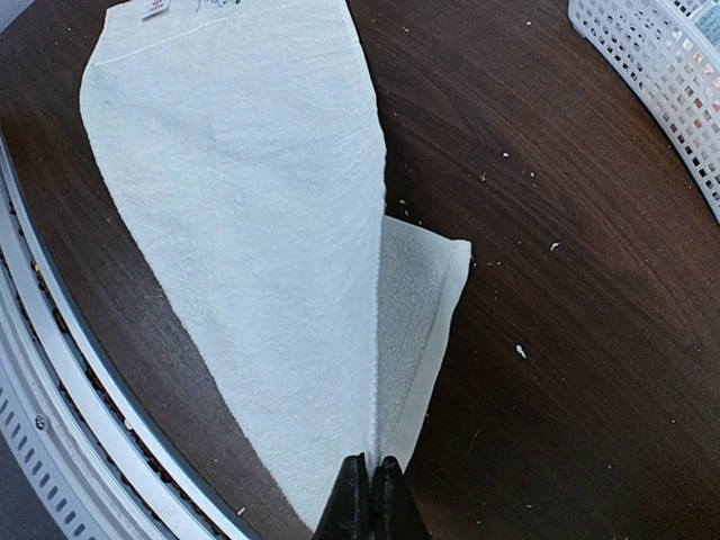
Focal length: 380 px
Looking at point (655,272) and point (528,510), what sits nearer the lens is point (528,510).
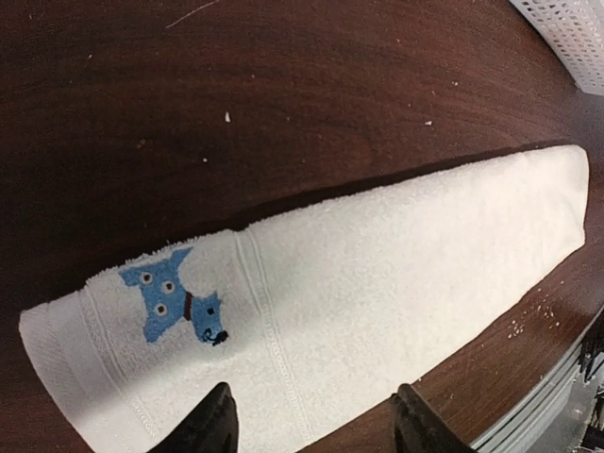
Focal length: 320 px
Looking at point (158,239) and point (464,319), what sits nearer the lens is point (158,239).
